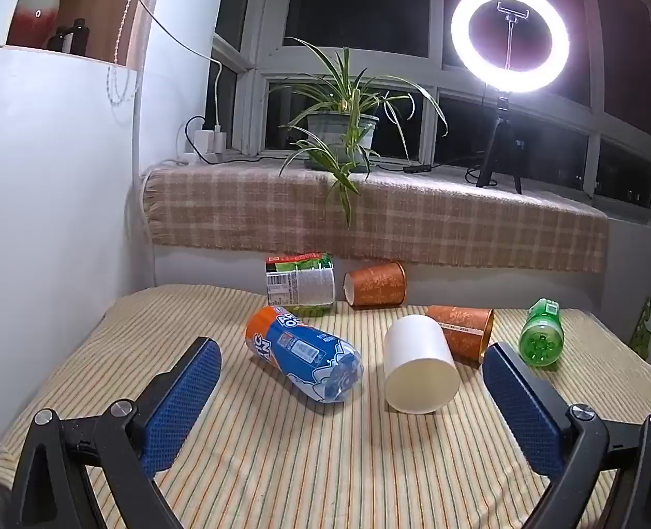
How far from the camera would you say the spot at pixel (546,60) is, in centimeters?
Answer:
Close to 42.6 cm.
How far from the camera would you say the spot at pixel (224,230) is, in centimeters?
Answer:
Close to 52.5 cm.
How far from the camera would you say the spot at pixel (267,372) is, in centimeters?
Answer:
Close to 34.2 cm.
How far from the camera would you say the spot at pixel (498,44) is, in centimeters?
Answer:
Close to 47.2 cm.
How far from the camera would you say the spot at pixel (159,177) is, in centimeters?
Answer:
Close to 50.1 cm.
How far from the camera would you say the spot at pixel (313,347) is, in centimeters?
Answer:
Close to 29.1 cm.
